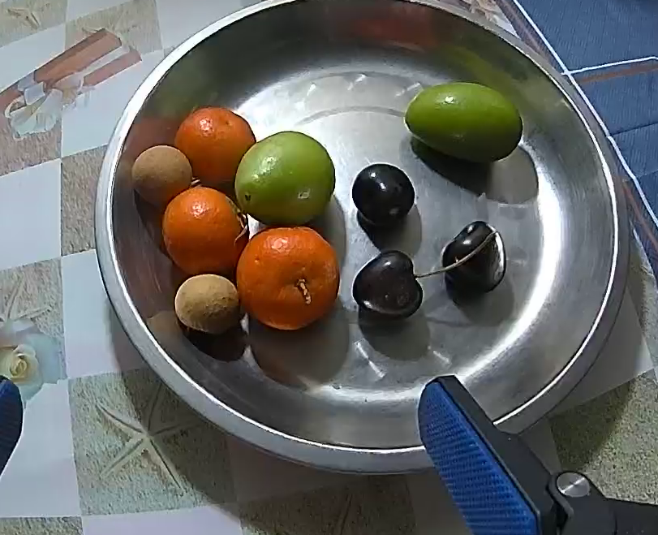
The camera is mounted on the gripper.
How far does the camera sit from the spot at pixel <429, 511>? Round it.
0.18 meters.
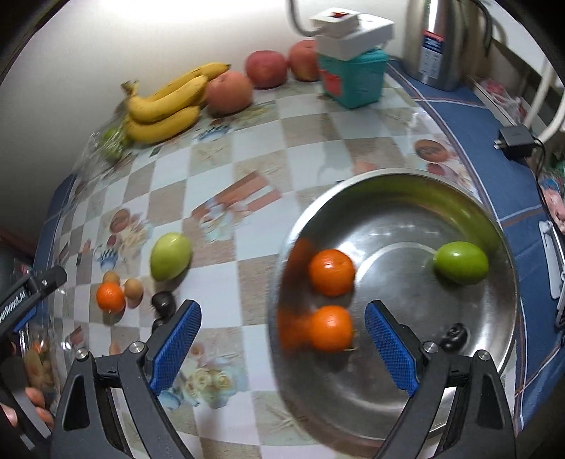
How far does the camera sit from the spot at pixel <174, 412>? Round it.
0.16 meters.
